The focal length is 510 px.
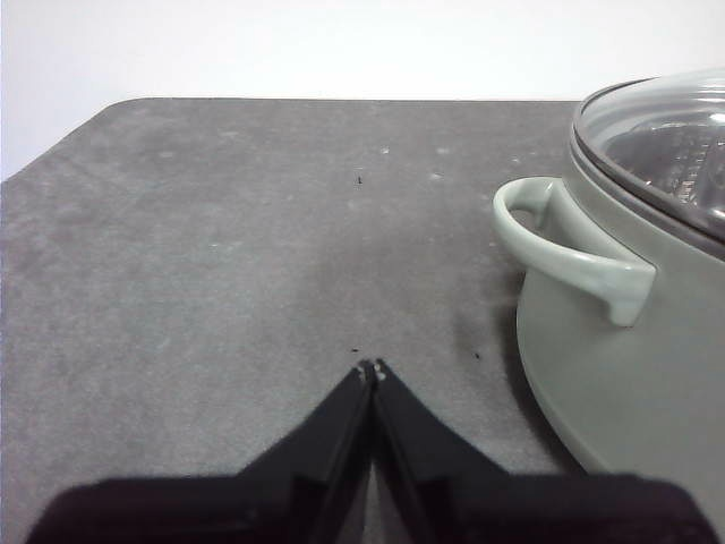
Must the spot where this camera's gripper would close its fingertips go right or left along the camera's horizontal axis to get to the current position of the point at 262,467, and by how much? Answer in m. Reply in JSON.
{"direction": "left", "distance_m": 0.017}

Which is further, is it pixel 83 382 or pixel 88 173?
pixel 88 173

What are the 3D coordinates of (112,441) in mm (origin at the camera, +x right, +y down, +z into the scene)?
(-127, 83, 253)

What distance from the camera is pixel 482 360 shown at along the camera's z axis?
0.302m

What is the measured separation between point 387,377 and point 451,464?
0.036 meters

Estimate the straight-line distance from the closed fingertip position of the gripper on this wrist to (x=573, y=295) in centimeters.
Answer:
10.7

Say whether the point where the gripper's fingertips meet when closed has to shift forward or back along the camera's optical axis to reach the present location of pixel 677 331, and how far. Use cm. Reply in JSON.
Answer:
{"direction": "forward", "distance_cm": 3.2}

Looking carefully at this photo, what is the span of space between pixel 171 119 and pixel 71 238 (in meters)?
0.305

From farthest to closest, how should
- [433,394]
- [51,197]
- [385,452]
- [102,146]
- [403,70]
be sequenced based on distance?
[403,70], [102,146], [51,197], [433,394], [385,452]

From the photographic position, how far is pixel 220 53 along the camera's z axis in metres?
0.706

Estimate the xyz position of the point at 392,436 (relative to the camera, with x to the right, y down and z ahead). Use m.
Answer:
(0.004, 0.029, 0.090)

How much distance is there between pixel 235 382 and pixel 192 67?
576 millimetres

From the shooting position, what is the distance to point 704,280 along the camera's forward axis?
0.154m

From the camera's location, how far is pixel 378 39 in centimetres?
70.0

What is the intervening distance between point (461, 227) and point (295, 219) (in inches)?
5.60

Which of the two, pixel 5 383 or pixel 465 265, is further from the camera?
pixel 465 265

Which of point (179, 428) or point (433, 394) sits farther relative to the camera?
point (433, 394)

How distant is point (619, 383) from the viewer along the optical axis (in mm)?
191

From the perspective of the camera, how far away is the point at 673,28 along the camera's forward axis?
0.695m

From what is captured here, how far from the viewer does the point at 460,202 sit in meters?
0.472

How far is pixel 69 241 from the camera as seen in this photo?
16.04 inches

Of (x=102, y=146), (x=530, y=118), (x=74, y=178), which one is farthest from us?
(x=530, y=118)

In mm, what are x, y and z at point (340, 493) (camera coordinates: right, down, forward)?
(-5, 36, 84)

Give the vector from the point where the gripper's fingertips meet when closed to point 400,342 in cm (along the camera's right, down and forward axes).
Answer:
(1.8, 1.6, 18.1)

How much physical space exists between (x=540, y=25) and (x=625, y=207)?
61.7 cm

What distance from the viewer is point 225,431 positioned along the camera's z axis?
259 millimetres

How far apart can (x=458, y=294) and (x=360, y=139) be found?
1.024ft
